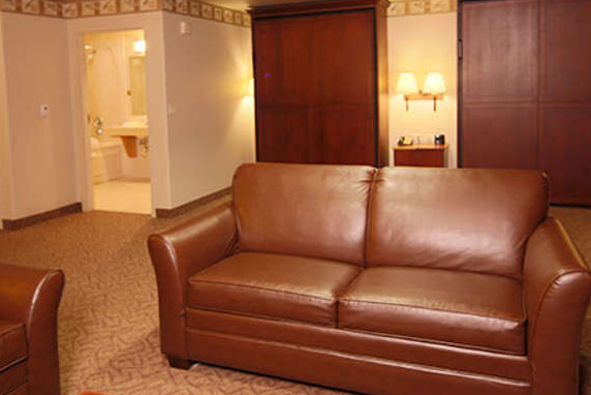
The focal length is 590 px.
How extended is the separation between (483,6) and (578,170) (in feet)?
6.35

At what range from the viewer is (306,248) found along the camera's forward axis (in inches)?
119

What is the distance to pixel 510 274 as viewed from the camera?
2663 millimetres

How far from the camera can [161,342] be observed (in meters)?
2.79

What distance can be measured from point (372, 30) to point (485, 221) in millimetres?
4108

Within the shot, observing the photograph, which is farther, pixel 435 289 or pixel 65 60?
pixel 65 60

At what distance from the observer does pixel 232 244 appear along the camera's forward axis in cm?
313

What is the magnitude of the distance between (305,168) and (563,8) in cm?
399

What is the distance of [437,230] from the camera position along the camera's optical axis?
2.81 meters

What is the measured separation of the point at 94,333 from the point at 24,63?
3.63 meters

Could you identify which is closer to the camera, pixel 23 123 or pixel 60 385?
pixel 60 385

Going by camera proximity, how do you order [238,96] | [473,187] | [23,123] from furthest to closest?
[238,96], [23,123], [473,187]

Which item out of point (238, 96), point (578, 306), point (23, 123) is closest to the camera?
point (578, 306)

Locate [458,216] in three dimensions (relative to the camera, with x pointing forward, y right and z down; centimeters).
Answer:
(281, 78, 9)

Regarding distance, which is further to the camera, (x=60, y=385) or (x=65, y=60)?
(x=65, y=60)

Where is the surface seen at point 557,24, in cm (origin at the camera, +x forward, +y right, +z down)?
(575, 261, -172)

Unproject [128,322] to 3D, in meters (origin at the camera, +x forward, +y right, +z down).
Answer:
(3.41, -0.96, 0.71)

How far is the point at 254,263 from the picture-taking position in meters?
2.84

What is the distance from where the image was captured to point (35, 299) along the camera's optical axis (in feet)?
7.33

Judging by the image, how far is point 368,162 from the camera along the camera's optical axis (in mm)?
6626

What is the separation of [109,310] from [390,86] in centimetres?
470

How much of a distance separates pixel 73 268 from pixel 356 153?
340 cm

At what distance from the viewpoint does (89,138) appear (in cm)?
644
